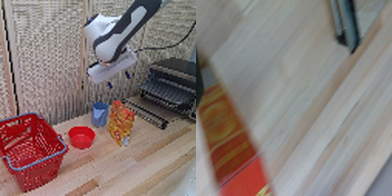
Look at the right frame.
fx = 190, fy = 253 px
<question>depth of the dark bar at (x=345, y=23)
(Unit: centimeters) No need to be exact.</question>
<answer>32 centimeters</answer>
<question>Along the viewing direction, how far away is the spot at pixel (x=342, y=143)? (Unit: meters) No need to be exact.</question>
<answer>0.48 meters</answer>
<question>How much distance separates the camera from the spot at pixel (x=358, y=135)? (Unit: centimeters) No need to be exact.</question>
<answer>51 centimeters</answer>
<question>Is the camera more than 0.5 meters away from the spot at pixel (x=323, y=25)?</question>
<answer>no</answer>
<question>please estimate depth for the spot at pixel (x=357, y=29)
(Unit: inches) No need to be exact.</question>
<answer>13 inches</answer>
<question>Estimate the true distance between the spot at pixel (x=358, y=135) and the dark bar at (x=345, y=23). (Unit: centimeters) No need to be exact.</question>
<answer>27 centimeters</answer>
